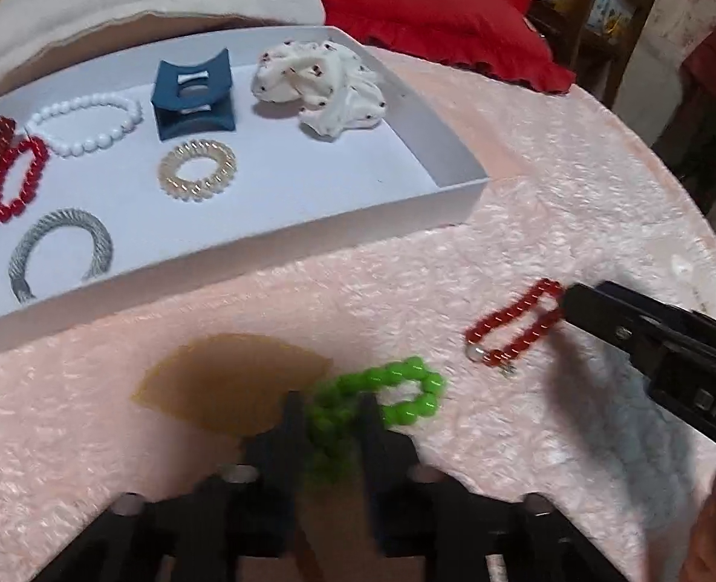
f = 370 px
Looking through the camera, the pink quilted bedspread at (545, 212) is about 22.8 cm away.
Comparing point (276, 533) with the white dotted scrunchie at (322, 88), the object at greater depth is the white dotted scrunchie at (322, 88).
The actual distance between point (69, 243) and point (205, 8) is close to 22.2 cm.
